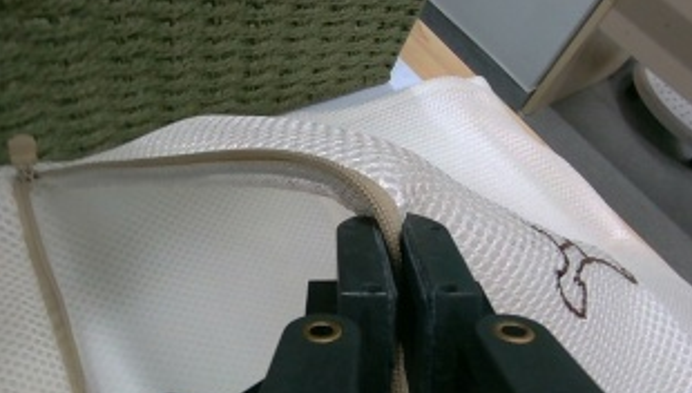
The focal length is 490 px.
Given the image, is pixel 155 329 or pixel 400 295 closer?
pixel 400 295

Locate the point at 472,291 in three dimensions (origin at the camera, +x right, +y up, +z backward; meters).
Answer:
(0.020, -0.015, -0.077)

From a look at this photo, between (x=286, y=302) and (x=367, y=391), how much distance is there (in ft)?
0.61

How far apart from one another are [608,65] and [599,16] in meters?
0.48

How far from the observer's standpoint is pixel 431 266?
0.09 meters

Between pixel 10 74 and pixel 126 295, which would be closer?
pixel 10 74

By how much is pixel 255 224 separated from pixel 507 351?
230 mm

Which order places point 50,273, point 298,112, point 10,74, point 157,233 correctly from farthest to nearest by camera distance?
point 298,112
point 157,233
point 50,273
point 10,74

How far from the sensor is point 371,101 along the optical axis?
14.90 inches

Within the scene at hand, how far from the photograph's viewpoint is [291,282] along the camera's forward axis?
26.6 centimetres

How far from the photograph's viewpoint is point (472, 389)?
0.240ft

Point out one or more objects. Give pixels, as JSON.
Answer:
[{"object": "mesh bag", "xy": [208, 291]}]

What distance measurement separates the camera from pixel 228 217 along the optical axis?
0.913ft

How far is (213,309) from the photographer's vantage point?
24.6 cm

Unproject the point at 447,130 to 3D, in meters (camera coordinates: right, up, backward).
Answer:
(0.080, 0.051, -0.383)

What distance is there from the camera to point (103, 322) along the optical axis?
226 mm

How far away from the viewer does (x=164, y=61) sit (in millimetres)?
250

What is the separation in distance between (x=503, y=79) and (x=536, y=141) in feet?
3.92
